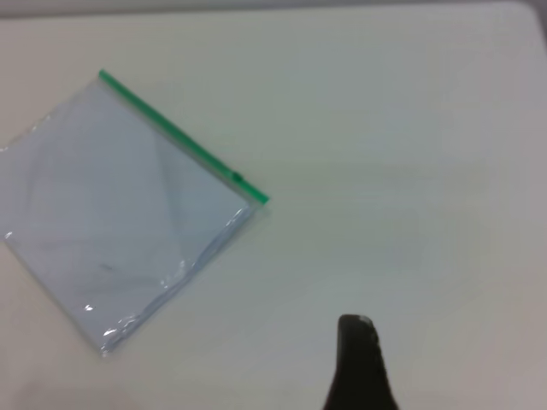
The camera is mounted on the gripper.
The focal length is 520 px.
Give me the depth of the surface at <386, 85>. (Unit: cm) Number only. 64.8
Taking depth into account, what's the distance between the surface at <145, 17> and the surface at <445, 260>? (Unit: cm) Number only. 53.4
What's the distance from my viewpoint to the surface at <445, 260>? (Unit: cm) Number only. 53.2
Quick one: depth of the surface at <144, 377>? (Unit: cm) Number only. 50.7
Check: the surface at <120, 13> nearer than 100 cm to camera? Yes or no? yes
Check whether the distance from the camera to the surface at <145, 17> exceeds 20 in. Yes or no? yes
